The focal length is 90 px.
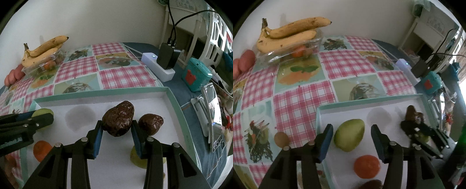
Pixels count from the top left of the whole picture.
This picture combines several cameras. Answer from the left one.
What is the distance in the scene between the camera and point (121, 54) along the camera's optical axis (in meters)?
0.297

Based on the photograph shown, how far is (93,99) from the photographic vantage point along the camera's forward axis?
161mm

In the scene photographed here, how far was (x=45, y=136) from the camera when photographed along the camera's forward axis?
119 mm

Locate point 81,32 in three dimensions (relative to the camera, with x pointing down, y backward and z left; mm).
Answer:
(-307, -295, 159)

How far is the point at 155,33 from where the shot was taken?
36.6 centimetres

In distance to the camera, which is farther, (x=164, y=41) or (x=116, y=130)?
(x=164, y=41)

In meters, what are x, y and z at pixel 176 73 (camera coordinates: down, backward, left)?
(-0.090, -0.248, -0.209)

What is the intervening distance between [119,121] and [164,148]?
0.194 feet

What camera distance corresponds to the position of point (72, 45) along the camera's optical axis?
1.085ft

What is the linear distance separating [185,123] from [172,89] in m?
0.114

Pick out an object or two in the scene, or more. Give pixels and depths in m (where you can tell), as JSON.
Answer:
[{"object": "dark wrinkled fruit", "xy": [118, 122], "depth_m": 0.102}, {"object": "pale green fruit", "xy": [138, 159]}]

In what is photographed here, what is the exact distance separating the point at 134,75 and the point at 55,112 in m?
0.197

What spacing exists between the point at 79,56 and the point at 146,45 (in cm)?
33.6

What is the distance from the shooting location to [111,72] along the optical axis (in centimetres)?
21.4

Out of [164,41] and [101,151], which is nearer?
[101,151]

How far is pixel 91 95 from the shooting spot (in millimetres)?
155

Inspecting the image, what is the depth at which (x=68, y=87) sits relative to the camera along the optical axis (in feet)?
0.611

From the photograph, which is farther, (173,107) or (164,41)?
(164,41)
